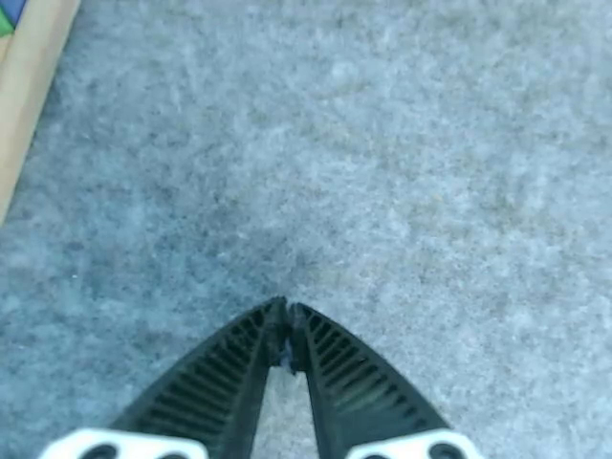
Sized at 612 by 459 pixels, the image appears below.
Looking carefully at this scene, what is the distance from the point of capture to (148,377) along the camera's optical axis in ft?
0.416

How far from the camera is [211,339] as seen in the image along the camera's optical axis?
0.103m

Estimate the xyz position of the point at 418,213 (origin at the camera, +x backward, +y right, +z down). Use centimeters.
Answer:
(-13.9, 3.3, -0.5)

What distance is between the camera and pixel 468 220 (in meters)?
0.141

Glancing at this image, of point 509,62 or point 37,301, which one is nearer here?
point 37,301

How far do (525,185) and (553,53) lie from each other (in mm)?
49

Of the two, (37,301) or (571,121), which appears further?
(571,121)

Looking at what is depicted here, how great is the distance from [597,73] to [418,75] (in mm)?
65

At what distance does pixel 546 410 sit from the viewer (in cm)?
13.5

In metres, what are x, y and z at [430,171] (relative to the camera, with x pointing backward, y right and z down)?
(-0.141, 0.037, -0.019)

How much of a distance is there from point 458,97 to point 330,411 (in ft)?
0.360

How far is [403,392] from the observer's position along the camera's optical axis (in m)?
0.089

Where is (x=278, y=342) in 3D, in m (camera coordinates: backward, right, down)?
(-0.114, -0.010, 0.030)

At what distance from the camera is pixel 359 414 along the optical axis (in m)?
0.083

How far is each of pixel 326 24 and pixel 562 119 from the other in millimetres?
86

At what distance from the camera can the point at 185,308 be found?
13.0 centimetres

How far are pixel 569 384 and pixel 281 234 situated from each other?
103 mm

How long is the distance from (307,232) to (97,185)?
0.066 meters

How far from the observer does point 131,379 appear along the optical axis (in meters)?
0.126

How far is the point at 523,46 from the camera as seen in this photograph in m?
0.150
